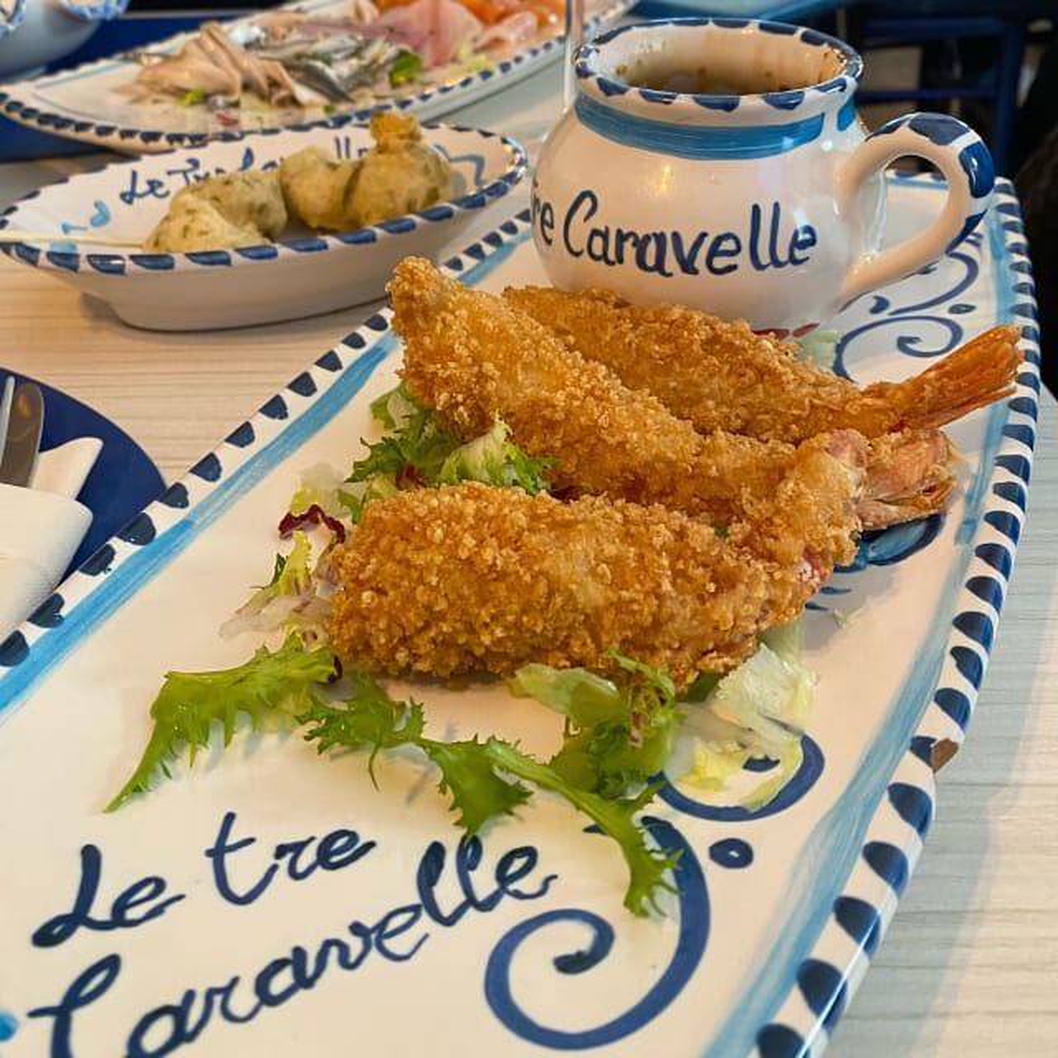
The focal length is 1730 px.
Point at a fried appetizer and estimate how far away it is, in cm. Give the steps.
Location: (592, 412)
Edge pixels: (394, 323), (919, 516)
Apparent span = sqrt((919 - 394)^2 + (516 - 323)^2) = 559 px
Physical span ≈ 12.6 cm
Depth = focal length * physical span / apparent span = 1730 * 12.6 / 559 = 39.0 cm
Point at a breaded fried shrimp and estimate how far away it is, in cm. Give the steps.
Location: (549, 584)
Edge pixels: (341, 579), (812, 589)
Apparent span = sqrt((812 - 341)^2 + (589 - 579)^2) = 471 px
Physical span ≈ 9.4 cm
Depth = focal length * physical span / apparent span = 1730 * 9.4 / 471 = 34.5 cm
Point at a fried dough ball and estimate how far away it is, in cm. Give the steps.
Location: (222, 214)
Edge pixels: (144, 242), (281, 195)
Apparent span = sqrt((281 - 144)^2 + (242 - 195)^2) = 145 px
Physical span ≈ 4.2 cm
Depth = focal length * physical span / apparent span = 1730 * 4.2 / 145 = 50.1 cm
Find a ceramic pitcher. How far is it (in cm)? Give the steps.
Location: (738, 174)
Edge pixels: (539, 157), (989, 197)
Apparent span = sqrt((989 - 539)^2 + (197 - 157)^2) = 452 px
Physical span ≈ 10.8 cm
Depth = focal length * physical span / apparent span = 1730 * 10.8 / 452 = 41.3 cm
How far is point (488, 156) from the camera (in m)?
0.544
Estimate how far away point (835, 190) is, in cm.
41.6
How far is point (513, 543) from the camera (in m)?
0.347
